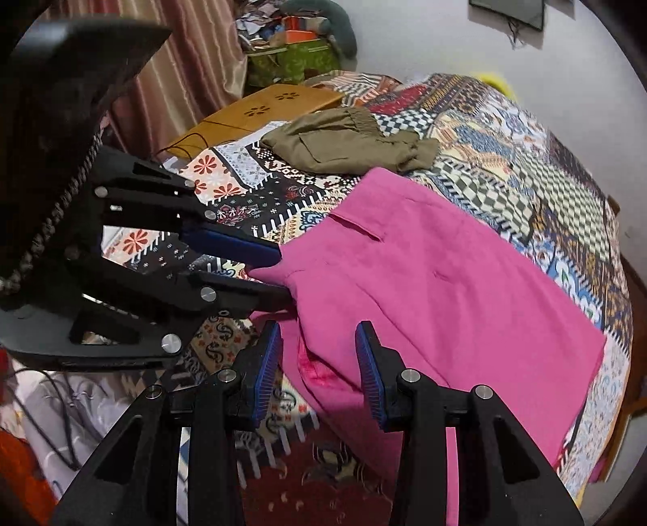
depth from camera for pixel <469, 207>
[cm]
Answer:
Around 25.0 centimeters.
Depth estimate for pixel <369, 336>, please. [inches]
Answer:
Around 4.0 inches.
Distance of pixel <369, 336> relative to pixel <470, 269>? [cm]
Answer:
Around 10.1 centimeters.
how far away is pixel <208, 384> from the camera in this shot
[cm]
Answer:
Around 7.0 centimeters.
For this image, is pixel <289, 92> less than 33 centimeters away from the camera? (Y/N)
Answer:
N.
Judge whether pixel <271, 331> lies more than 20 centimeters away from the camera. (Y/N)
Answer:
N.
